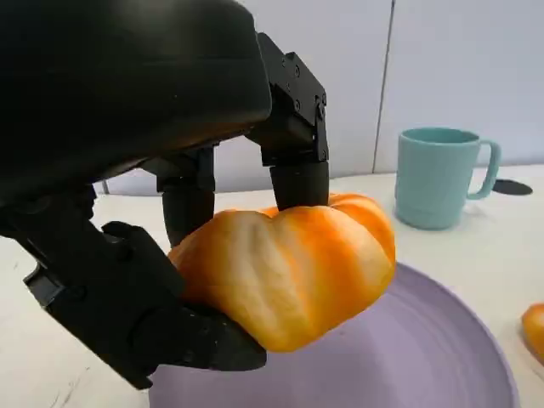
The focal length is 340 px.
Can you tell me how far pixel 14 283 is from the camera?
11.91 inches

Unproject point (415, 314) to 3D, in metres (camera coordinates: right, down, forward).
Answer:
(0.101, 0.080, 0.242)

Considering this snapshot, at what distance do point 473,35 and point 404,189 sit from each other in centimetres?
24.5

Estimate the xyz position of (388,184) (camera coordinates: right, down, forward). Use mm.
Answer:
(163, -30, 487)

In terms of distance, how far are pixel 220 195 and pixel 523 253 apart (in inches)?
14.19

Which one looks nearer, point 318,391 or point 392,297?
point 318,391

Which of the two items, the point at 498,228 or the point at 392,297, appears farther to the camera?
the point at 498,228

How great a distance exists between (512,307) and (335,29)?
0.35 meters

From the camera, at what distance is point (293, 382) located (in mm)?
203

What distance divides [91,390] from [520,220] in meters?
0.46

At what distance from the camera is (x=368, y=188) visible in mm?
480

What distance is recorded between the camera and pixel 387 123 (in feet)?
1.59

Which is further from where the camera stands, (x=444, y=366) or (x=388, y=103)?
(x=388, y=103)

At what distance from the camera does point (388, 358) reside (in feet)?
0.71

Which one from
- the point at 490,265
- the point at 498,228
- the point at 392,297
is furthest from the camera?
the point at 498,228

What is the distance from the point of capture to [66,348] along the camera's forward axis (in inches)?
9.24

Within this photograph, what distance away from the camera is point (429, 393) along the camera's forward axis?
0.19 metres

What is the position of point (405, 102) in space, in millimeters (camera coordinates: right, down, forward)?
(183, -146, 471)

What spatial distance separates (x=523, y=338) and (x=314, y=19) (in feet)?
1.27

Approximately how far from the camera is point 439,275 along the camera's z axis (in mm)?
301

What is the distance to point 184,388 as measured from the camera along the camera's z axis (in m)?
0.19

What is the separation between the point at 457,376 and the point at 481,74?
16.88 inches

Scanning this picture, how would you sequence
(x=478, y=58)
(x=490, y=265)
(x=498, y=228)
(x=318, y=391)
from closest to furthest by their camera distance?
1. (x=318, y=391)
2. (x=490, y=265)
3. (x=498, y=228)
4. (x=478, y=58)
